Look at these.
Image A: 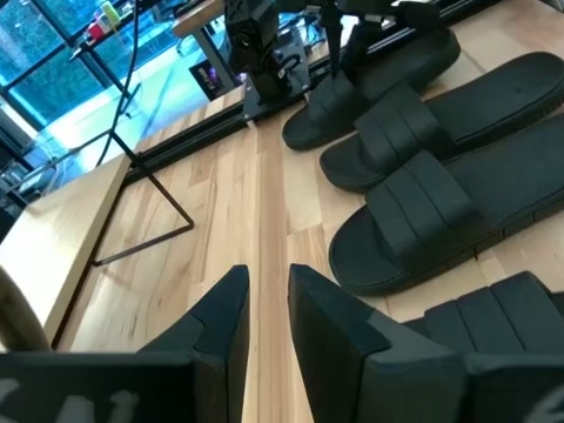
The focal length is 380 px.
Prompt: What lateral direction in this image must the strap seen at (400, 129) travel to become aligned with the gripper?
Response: left

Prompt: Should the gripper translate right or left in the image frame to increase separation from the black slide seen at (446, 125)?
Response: left

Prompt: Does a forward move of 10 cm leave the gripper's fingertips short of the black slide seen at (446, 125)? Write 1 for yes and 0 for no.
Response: 1

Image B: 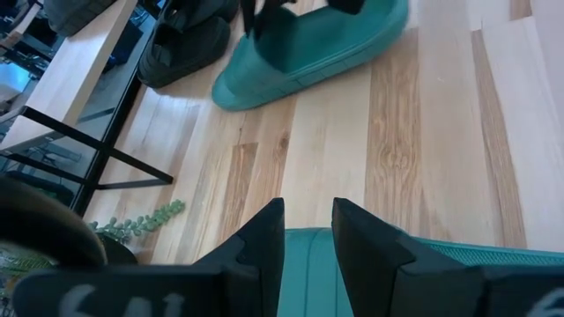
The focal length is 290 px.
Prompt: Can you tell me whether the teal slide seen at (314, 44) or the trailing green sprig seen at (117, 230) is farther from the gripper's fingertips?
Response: the trailing green sprig

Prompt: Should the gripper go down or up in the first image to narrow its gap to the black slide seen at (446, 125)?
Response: up

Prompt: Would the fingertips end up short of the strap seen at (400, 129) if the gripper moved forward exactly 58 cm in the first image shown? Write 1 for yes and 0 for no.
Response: 0

